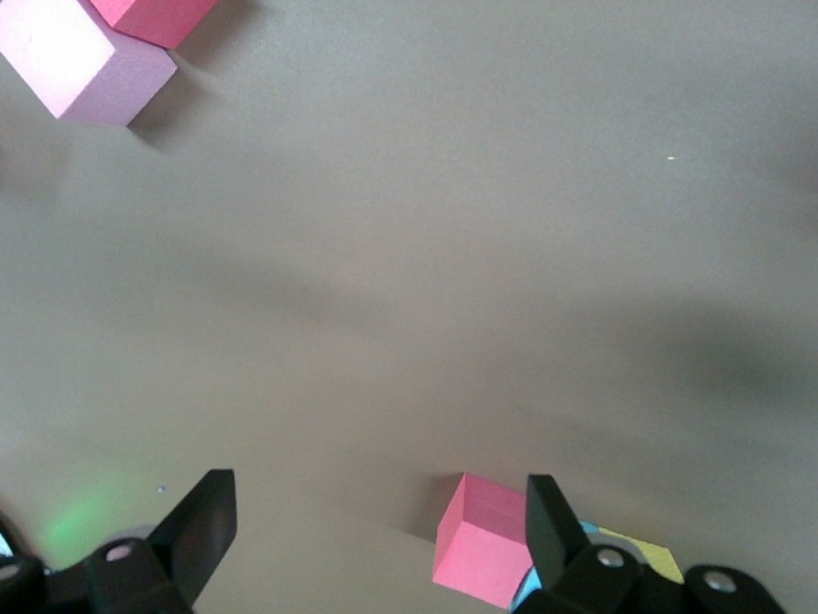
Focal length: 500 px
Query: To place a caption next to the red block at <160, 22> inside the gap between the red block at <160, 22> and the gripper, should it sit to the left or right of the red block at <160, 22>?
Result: Right.
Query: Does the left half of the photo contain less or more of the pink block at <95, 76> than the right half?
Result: More.
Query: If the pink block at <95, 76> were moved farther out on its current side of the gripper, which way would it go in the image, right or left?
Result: Left.
